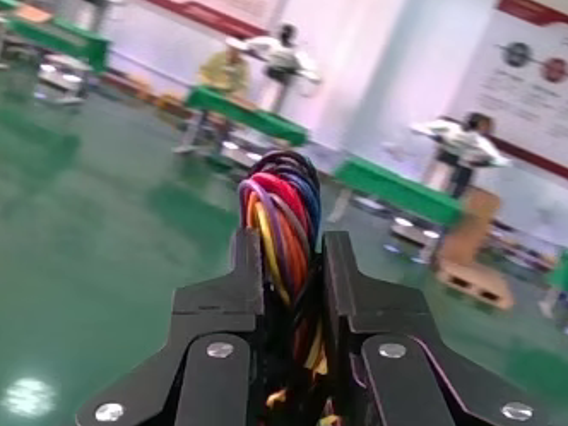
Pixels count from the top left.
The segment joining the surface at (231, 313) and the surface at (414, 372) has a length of 33 millimeters.
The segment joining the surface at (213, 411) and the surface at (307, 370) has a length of 52 millimeters.
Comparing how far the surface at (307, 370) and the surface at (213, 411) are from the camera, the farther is the surface at (307, 370).
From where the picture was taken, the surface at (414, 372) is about 107 millimeters away.
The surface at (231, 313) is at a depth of 123 millimeters.
